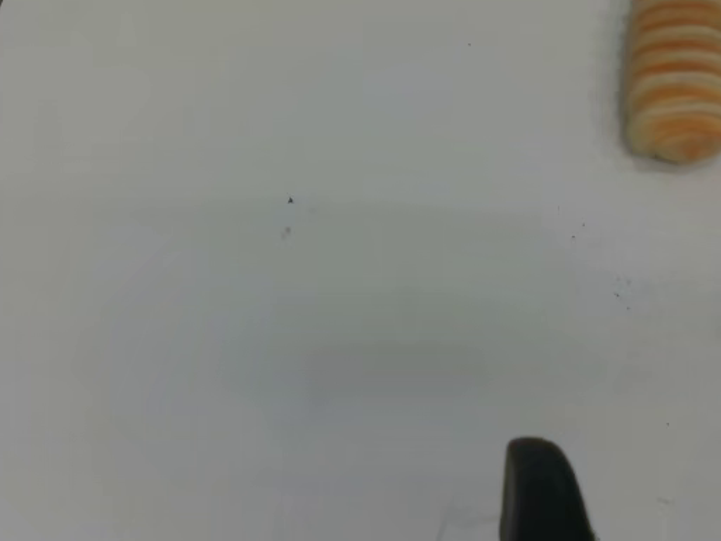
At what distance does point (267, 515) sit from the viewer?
0.426m

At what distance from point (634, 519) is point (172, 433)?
237 millimetres

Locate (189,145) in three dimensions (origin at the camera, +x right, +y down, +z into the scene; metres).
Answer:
(-0.105, -0.077, 0.535)

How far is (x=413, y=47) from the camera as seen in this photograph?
0.567 meters

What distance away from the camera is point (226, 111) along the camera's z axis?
1.795 ft

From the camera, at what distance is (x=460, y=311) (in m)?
0.476

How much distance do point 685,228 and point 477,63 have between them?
0.168 metres

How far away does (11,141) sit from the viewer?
21.31 inches

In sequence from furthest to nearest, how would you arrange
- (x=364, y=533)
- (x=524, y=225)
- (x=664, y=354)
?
1. (x=524, y=225)
2. (x=664, y=354)
3. (x=364, y=533)

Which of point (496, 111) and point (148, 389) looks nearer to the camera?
point (148, 389)

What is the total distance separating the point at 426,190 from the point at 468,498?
0.607ft

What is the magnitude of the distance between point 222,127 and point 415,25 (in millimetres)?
145

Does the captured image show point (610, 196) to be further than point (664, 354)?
Yes

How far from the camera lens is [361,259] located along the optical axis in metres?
0.493

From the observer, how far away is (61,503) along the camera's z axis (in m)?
0.433

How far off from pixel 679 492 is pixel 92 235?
1.150 feet

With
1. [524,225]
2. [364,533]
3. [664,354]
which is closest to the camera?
[364,533]

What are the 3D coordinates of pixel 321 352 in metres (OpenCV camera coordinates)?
(-0.021, 0.045, 0.467)

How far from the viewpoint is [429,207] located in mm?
509

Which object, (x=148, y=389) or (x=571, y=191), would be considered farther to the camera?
(x=571, y=191)

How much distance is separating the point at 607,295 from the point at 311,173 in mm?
188

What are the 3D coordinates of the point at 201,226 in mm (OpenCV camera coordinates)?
(-93, -25, 507)

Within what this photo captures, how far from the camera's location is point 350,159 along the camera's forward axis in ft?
1.728
